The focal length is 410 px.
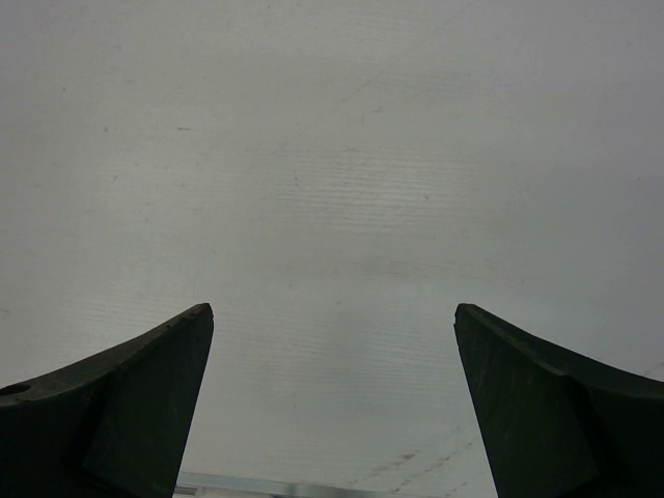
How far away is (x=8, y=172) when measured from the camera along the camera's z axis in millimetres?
319

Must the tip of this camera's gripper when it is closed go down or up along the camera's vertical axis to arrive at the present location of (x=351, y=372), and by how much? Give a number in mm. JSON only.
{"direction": "down", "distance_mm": 70}

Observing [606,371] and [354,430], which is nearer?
[606,371]

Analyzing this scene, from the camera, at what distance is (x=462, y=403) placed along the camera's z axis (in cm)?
31.1

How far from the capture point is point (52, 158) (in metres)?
0.318

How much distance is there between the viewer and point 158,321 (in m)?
0.318

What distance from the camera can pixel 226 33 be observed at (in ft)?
1.020

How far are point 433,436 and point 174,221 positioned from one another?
0.259 meters

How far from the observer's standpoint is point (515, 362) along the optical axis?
0.328 ft

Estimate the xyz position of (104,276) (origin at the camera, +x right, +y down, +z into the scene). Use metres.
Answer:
(-0.183, 0.019, 0.318)

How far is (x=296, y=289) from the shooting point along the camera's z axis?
313 mm

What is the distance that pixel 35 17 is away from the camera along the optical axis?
1.038ft

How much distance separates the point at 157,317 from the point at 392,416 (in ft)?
0.651

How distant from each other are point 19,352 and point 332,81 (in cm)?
32.7

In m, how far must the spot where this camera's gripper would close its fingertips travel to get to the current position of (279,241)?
0.172

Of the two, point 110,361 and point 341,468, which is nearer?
point 110,361

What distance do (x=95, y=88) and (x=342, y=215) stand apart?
21.7 cm

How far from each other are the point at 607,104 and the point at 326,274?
9.68 inches

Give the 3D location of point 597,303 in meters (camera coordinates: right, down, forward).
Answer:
(0.196, 0.039, 0.305)

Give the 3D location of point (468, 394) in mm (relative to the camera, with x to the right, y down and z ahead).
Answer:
(101, 109, 311)

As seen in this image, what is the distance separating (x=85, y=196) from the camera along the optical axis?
318 mm

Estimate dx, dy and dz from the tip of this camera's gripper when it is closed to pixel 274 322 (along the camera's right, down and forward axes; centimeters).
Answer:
(-4.6, 3.1, 16.6)

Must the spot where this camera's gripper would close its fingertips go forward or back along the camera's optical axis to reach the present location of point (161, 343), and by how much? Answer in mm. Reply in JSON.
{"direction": "back", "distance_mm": 42}

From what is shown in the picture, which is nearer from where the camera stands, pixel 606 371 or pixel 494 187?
pixel 606 371

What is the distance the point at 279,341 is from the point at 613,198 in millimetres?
275
